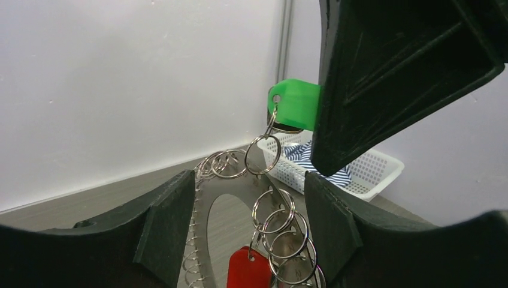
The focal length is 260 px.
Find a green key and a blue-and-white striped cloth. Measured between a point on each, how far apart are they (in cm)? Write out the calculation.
Green key: pixel (293, 93), depth ≈ 12.0 cm
Blue-and-white striped cloth: pixel (297, 152), depth ≈ 83.6 cm
Offset in the image plane ≈ 13.1 cm
Depth offset = 83.6 − 12.0 = 71.6 cm
Straight-line distance = √(offset in the image plane² + depth offset²) = √(13.1² + 71.6²) = 72.8 cm
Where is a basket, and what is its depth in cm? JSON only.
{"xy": [376, 168], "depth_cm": 75.2}
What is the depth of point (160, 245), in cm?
9.3
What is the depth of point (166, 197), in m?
0.101
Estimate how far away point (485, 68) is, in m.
0.095
